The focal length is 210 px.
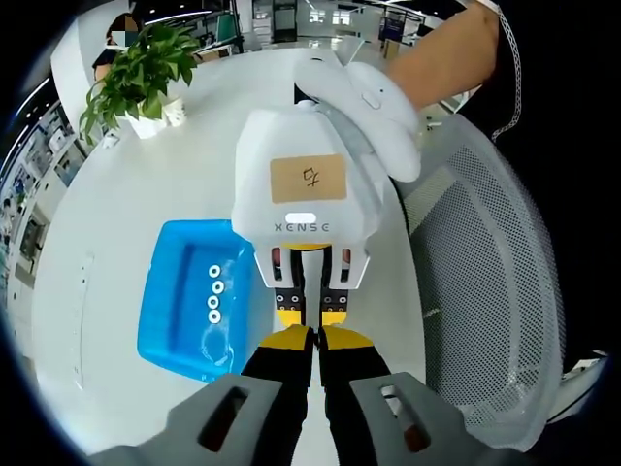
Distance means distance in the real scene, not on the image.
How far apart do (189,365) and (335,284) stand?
167 mm

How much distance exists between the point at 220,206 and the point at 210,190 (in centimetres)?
4.4

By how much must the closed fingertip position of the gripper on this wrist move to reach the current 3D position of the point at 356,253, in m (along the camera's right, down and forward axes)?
(0.027, -0.044, 0.030)

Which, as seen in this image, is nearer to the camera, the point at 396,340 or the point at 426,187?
the point at 396,340

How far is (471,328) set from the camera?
168 millimetres

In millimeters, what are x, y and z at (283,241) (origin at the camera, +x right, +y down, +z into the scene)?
(-11, 3, 72)

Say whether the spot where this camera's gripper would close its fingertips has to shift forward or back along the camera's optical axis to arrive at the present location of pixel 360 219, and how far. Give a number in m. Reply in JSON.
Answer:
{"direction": "back", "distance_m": 0.047}

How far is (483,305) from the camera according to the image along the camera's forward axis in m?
0.164

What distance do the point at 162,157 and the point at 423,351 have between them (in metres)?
0.594

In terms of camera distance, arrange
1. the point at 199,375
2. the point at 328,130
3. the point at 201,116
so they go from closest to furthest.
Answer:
the point at 328,130 → the point at 199,375 → the point at 201,116

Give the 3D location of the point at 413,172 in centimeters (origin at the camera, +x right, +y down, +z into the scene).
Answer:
(3.6, -2.2, 6.6)

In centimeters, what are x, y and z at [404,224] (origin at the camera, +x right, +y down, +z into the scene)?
(12.9, -1.3, 27.5)

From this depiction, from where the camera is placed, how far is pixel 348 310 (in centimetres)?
21.6

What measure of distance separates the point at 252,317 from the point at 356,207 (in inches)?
7.62

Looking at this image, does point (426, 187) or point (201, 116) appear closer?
point (426, 187)

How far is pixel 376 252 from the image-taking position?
0.253m

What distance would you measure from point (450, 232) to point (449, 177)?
0.277ft

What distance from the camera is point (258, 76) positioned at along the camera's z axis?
61.2cm

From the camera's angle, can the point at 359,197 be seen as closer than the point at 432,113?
Yes

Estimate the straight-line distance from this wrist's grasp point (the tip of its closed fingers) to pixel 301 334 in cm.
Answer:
1.7

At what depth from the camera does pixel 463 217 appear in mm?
224

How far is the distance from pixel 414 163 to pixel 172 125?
2.129ft

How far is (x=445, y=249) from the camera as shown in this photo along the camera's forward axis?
0.241m

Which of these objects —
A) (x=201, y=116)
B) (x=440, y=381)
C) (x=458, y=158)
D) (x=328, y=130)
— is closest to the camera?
(x=328, y=130)

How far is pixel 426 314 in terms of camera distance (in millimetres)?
238

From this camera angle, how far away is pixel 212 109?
461 millimetres

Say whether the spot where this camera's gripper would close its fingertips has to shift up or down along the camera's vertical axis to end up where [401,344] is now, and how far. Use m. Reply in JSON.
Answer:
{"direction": "down", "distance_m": 0.067}
